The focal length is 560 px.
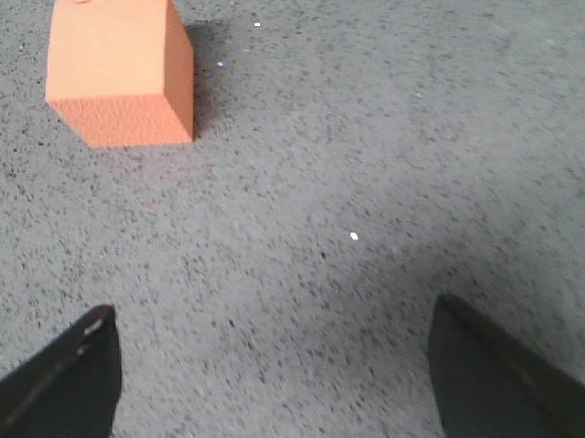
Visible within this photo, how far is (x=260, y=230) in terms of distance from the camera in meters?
0.305

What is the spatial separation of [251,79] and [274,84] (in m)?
0.014

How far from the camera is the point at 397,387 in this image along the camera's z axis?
279 mm

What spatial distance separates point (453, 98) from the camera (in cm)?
32.0

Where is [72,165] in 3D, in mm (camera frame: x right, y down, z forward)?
(-129, -31, 322)

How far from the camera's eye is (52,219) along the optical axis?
31.3 centimetres

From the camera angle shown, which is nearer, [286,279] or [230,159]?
[286,279]

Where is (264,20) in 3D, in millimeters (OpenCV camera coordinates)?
(-18, -123, 342)

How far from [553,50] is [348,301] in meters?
0.187

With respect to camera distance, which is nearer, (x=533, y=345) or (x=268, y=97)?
(x=533, y=345)

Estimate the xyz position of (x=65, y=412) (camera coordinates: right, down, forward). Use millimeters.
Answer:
(-35, 29, 86)

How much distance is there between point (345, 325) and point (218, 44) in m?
0.184

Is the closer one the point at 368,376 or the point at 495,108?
the point at 368,376

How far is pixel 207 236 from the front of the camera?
30.5 centimetres

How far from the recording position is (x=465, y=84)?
322 millimetres

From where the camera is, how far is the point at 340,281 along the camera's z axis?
29.5 cm

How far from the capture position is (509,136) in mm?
311

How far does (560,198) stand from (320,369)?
0.153 m

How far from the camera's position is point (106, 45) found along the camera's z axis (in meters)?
0.275

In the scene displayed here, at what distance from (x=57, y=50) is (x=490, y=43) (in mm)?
240

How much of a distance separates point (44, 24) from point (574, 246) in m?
0.338
